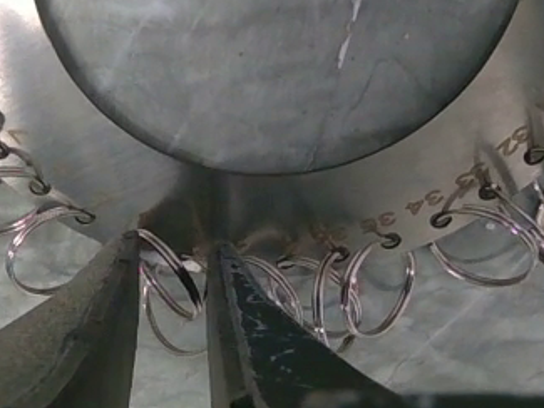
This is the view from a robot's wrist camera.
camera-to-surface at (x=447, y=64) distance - 14 cm.
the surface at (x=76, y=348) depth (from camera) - 9 cm.
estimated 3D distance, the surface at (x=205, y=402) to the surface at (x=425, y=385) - 6 cm.
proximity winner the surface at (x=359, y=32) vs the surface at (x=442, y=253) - The surface at (x=359, y=32).
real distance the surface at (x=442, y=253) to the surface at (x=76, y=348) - 10 cm.
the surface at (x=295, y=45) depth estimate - 14 cm.
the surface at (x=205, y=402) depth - 19 cm.
